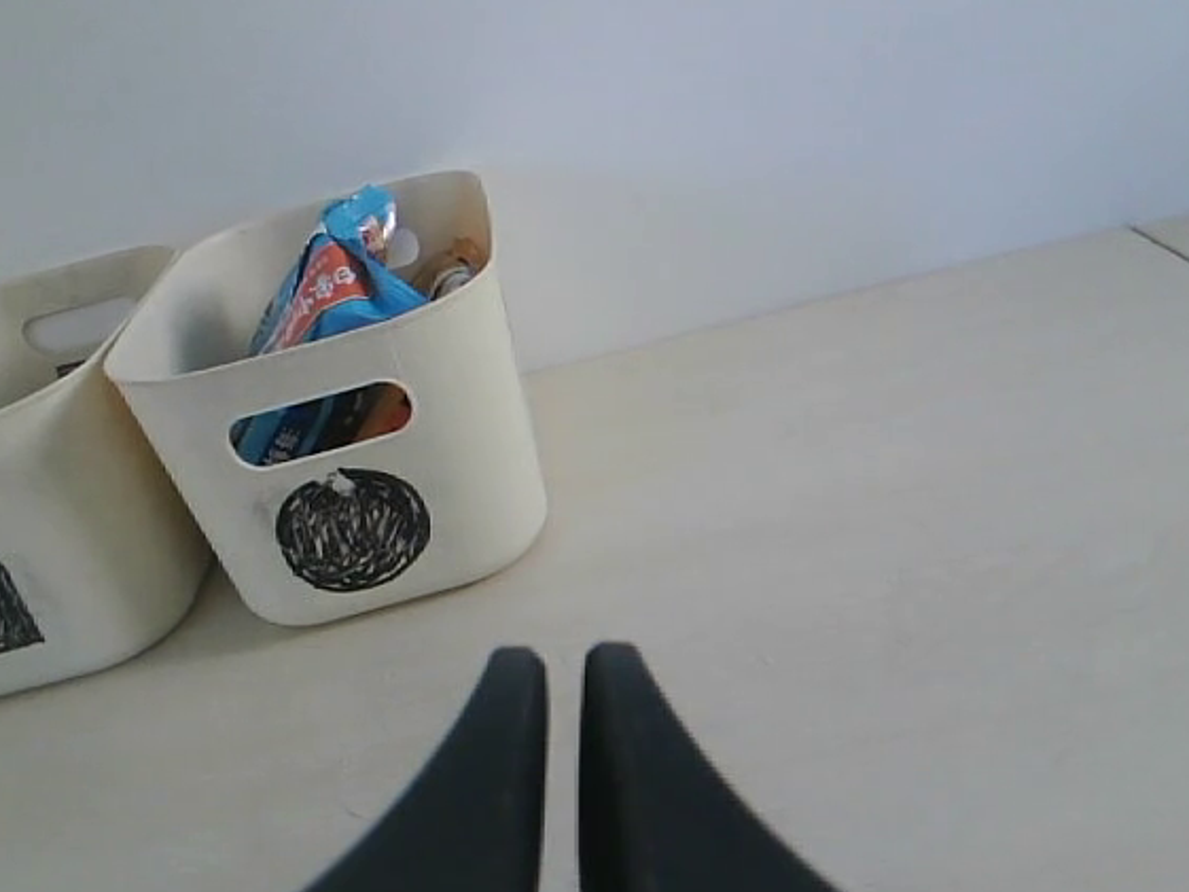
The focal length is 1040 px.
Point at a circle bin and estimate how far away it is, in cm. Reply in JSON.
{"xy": [480, 429], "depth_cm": 45.9}
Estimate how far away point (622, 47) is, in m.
0.60
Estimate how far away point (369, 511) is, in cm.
46.0
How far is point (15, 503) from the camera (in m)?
0.45
